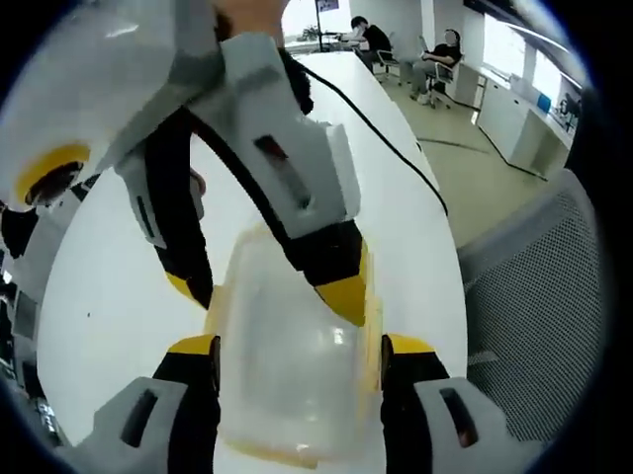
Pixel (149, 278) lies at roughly 23.8 centimetres from the camera.
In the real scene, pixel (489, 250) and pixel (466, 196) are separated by 144.2 centimetres, point to point.
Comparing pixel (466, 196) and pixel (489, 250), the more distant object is pixel (466, 196).
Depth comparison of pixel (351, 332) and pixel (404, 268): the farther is pixel (404, 268).
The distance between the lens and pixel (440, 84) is 208.7 centimetres.
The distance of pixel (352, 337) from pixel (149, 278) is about 28.4 centimetres.
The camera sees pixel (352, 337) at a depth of 17.8 centimetres.
